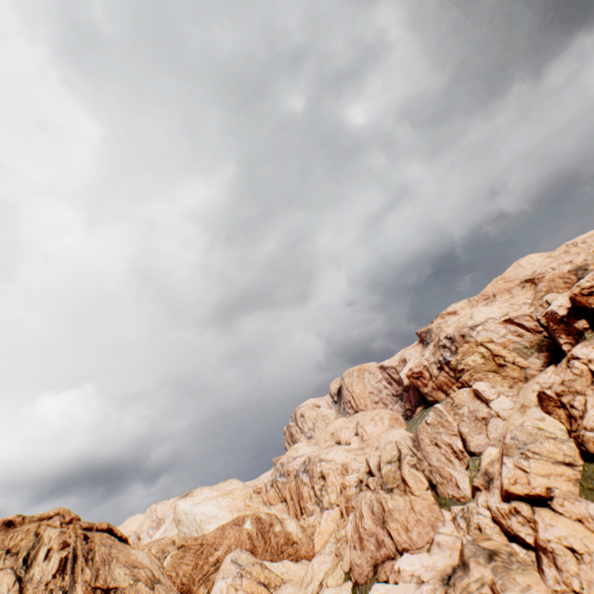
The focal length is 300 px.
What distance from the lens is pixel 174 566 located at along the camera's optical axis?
145 ft

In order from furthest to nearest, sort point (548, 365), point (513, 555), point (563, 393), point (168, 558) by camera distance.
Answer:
point (168, 558), point (548, 365), point (563, 393), point (513, 555)

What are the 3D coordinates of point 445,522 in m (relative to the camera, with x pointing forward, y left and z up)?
(26.78, -13.43, -20.38)

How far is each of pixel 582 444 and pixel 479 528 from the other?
10219 mm

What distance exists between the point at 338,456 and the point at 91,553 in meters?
54.0

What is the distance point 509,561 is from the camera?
20.5m

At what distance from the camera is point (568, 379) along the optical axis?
978 inches

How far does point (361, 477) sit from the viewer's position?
36.7 meters

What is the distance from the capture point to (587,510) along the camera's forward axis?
19219 mm

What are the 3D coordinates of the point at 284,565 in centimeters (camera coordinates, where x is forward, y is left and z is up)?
(4719, 199, -4269)

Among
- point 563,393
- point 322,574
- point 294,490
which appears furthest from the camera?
point 294,490

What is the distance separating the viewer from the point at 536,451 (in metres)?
22.9

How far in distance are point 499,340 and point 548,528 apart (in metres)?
20.5

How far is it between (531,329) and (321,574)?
39.4m

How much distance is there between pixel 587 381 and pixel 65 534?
5691cm

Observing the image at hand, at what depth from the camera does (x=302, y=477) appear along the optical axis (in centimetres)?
7656

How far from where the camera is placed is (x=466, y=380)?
35.8 m

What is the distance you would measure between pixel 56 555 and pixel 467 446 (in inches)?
1786

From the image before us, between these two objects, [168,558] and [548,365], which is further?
[168,558]

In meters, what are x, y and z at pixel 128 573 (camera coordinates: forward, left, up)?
(36.47, 20.68, -33.90)

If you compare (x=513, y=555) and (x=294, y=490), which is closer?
(x=513, y=555)

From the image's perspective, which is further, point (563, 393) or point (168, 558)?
point (168, 558)

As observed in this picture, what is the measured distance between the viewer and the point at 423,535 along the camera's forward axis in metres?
27.3
